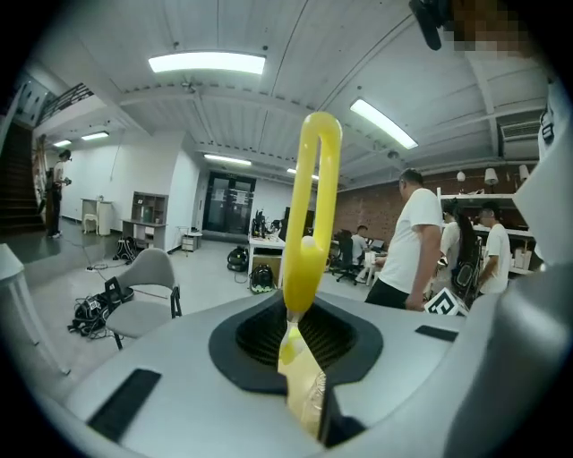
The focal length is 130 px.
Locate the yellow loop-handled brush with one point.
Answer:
(312, 232)

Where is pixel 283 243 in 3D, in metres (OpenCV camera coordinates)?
(-0.072, 0.292, 2.141)

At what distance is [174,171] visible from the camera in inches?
87.46

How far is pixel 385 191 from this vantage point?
3.028 metres

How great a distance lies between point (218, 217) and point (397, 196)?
17.285ft

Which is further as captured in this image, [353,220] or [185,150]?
[353,220]

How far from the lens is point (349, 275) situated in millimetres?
2770

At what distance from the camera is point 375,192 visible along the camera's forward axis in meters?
3.332

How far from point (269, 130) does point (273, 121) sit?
29.3 cm

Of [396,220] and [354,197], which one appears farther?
[354,197]

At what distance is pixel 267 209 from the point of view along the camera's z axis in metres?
4.637

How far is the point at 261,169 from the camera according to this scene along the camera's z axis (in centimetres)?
401.0

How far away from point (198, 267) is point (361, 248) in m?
3.255

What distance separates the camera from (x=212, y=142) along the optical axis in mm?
2871

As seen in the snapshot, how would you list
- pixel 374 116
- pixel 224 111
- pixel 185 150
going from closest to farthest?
pixel 374 116 < pixel 224 111 < pixel 185 150

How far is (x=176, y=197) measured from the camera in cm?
256.5

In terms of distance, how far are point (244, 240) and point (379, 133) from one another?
4.683 m

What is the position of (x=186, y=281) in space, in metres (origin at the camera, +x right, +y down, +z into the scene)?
(-1.570, 0.869, 1.724)
